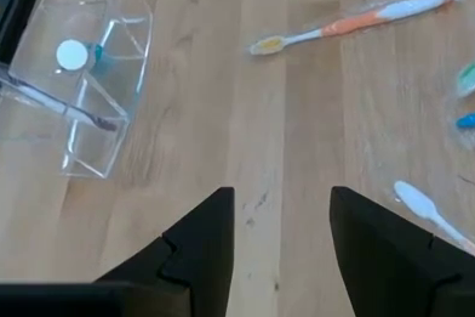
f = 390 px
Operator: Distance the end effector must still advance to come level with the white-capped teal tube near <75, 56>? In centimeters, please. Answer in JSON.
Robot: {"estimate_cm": 19.6}
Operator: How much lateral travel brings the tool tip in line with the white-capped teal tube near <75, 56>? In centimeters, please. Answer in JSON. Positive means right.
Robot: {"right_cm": -13.6}
